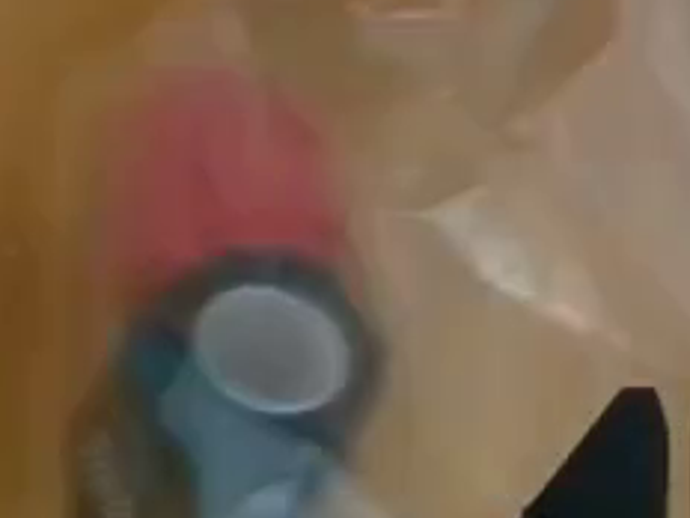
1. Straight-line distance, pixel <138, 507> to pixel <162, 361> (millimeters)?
The distance is about 40 mm.
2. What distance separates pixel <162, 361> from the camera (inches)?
That's 8.2 in.
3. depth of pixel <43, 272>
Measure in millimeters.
Close to 266 mm.
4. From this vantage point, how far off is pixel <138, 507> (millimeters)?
It's about 228 mm away.
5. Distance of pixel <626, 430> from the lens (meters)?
I'd estimate 0.090 m.
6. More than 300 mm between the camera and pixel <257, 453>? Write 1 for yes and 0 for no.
0
